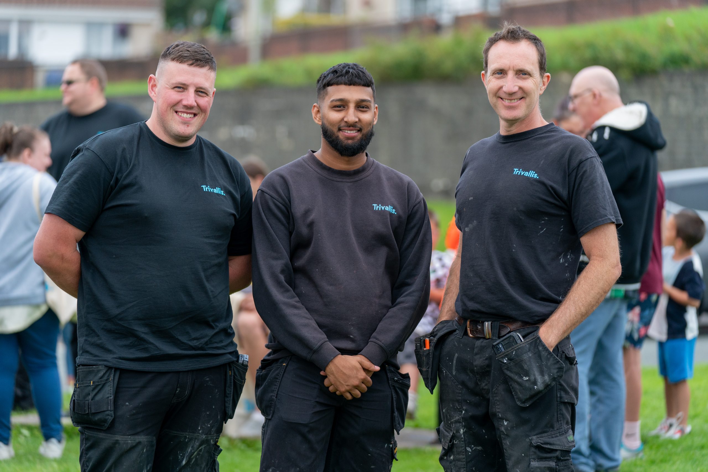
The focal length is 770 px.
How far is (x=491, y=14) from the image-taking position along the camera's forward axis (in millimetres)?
20578

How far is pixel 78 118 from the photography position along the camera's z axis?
6.48 metres

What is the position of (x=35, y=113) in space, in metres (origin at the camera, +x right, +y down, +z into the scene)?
(-10.81, -4.16, 26.28)

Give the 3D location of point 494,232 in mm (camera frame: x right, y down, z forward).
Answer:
(609, -13, 3344)

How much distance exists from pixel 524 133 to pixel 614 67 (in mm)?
13433

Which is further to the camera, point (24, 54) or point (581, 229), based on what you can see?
point (24, 54)

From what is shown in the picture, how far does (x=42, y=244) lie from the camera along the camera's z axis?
330cm

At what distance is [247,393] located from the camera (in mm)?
6109

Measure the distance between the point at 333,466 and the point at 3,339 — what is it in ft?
9.20

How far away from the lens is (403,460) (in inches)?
213

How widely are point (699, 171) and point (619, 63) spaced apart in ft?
19.5

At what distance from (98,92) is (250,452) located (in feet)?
10.5

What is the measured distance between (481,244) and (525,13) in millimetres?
17492

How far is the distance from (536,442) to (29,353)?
11.9 ft

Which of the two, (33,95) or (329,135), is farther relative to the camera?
(33,95)

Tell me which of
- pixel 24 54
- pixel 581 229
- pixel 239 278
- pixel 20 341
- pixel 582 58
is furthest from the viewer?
pixel 24 54

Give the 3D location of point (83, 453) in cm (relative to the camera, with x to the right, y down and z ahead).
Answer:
(-114, 92, 327)

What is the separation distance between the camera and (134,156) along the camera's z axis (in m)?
3.35

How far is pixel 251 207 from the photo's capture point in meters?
3.73

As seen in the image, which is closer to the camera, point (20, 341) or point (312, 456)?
point (312, 456)

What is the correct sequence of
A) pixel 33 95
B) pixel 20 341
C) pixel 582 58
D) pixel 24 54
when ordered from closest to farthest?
pixel 20 341
pixel 582 58
pixel 33 95
pixel 24 54

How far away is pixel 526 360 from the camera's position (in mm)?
3158

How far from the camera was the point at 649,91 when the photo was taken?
1542 centimetres
